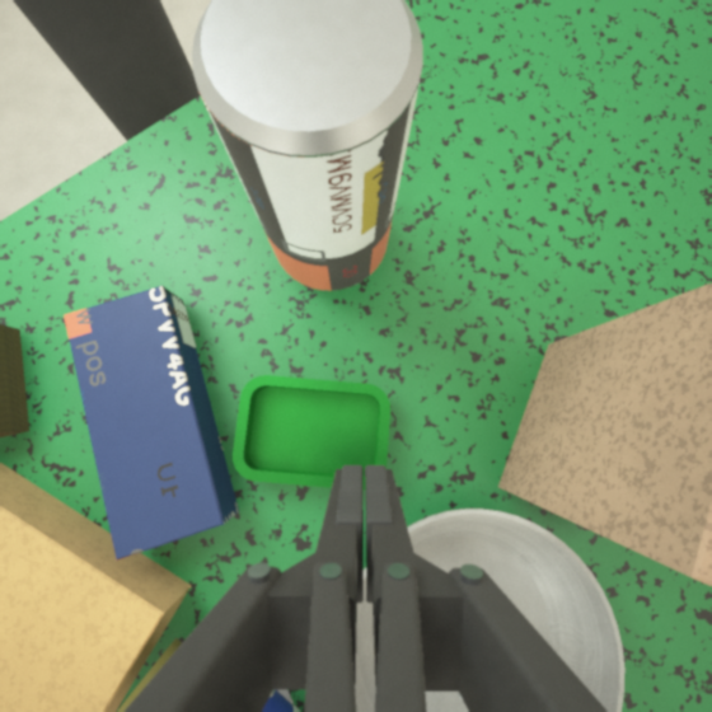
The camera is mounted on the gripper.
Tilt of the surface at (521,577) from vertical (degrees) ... 90 degrees
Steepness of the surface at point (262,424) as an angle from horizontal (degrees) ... 0 degrees
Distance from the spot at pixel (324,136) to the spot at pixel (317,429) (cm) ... 14.1 centimetres
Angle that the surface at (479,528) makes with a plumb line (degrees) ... 42 degrees
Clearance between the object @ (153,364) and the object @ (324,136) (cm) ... 5.8 centimetres
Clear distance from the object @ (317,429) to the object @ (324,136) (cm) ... 5.1 centimetres
